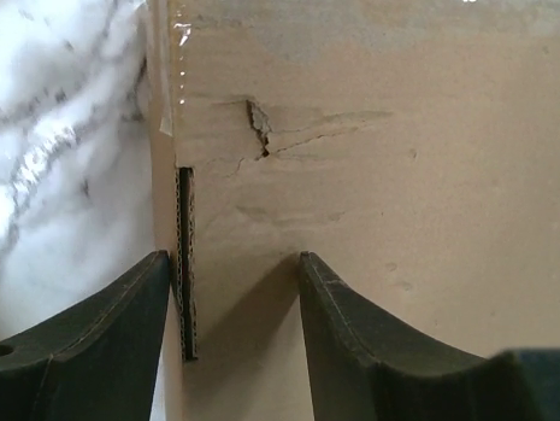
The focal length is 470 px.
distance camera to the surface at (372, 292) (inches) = 6.3
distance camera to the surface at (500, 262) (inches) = 6.9
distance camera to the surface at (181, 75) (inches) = 5.0
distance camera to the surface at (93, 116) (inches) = 7.0
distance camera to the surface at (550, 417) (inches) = 1.3
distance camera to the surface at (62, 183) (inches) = 7.1
